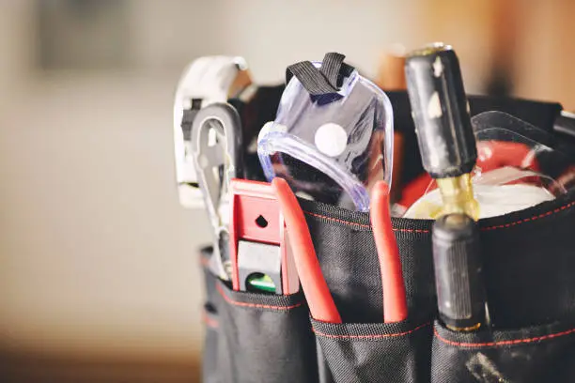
[INFO] the red-handled pliers near 313,268 to the screwdriver with black handle near 453,181 dist: 4.2 inches
[INFO] the surface at 444,54 to the surface at 520,288 dist: 6.4 inches
[INFO] the surface at 354,129 to the surface at 511,315 dist: 6.2 inches
[INFO] lens-to-red-handled pliers near 313,268 distance: 23.2 inches
[INFO] estimated depth of the screwdriver with black handle near 453,181: 21.2 inches
[INFO] deeper object, the surface at 444,54 vs the surface at 354,129: The surface at 354,129
